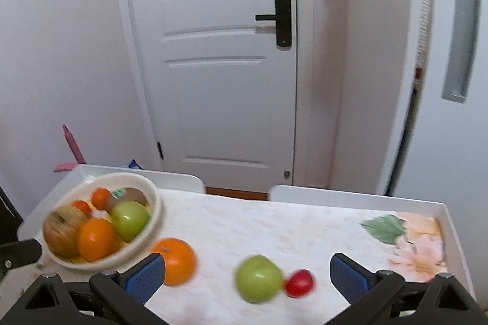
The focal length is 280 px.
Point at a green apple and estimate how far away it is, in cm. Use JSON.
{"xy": [259, 278], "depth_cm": 27.0}
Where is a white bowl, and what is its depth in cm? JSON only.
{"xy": [112, 182], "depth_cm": 44.2}
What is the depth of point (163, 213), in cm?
41.3
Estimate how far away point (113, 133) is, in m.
1.202
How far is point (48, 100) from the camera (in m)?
0.779
